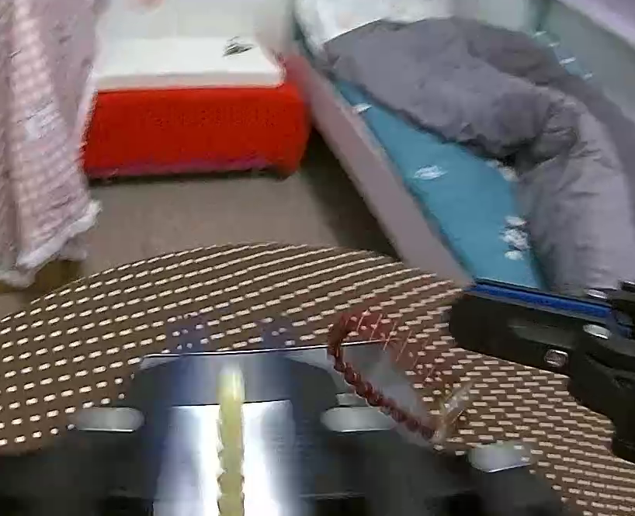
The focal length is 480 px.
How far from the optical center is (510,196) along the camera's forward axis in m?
1.09

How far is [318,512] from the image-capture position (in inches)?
2.67

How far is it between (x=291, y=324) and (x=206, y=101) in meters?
1.09

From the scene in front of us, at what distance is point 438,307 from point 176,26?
4.619 feet

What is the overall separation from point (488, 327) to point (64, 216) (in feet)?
2.84

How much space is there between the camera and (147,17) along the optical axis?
1341 mm

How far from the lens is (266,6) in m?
1.47

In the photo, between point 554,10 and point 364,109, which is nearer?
point 364,109

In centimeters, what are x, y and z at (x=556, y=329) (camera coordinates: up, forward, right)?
(-2.1, 12.4, 6.9)

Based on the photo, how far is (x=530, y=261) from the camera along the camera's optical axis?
0.93 meters

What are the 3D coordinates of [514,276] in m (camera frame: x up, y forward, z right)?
(-0.043, 0.886, 0.387)

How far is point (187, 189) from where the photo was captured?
147.9 centimetres

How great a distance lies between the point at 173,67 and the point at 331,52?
467mm

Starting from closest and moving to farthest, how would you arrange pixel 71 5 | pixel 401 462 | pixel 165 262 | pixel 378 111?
pixel 401 462 < pixel 165 262 < pixel 71 5 < pixel 378 111

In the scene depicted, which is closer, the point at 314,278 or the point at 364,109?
the point at 314,278

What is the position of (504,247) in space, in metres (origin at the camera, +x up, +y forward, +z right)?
(0.014, 0.946, 0.392)

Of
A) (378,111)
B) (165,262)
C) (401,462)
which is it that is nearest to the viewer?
(401,462)

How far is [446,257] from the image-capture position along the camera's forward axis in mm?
946

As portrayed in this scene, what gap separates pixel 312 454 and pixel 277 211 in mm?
1448

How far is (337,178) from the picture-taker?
170.9 centimetres

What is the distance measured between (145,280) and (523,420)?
30.6 cm

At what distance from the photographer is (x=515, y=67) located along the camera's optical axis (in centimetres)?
136.5

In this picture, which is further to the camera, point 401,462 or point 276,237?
point 276,237
